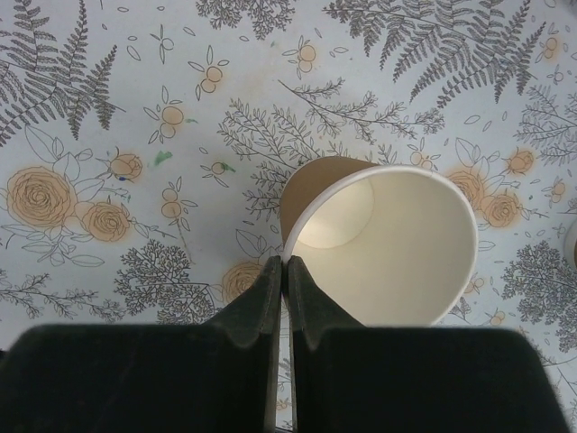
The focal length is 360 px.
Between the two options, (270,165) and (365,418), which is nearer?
(365,418)

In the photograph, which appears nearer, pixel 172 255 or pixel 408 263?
pixel 408 263

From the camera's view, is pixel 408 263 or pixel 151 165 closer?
pixel 408 263

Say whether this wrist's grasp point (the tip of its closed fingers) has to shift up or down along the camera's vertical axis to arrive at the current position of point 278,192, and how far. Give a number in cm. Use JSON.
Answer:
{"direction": "up", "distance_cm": 3.8}

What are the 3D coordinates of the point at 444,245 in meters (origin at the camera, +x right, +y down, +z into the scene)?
(0.076, 0.012, 0.174)

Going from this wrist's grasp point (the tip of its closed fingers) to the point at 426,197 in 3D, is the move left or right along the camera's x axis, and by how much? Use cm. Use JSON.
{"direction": "right", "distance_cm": 6.8}

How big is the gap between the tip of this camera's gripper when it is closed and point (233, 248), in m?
0.11

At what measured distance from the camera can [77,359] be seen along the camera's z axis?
32 millimetres

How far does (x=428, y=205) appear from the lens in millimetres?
175

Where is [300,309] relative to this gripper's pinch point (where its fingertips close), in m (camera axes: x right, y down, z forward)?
(0.004, 0.004, -0.059)

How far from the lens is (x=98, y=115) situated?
21.6 cm

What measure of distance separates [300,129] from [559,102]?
0.650 feet

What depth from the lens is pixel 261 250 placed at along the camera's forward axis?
0.25 m

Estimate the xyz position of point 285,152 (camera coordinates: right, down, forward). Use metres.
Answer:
(-0.002, -0.046, 0.239)

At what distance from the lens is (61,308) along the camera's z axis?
9.52 inches

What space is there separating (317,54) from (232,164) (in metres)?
0.09

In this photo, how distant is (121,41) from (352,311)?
20.3 centimetres

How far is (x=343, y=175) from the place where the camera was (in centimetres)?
14.2

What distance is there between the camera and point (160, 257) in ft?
0.80

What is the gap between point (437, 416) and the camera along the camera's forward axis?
0.03 metres

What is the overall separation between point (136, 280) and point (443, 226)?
0.20 meters

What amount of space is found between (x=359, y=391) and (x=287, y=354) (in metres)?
0.27

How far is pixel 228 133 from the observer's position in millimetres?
231

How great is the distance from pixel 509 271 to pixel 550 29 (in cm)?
18.4

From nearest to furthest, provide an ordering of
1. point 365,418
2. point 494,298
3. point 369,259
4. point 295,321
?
point 365,418, point 295,321, point 369,259, point 494,298

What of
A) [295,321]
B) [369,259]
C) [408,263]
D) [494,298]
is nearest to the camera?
[295,321]

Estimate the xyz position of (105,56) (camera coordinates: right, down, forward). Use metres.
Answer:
(-0.109, -0.097, 0.208)
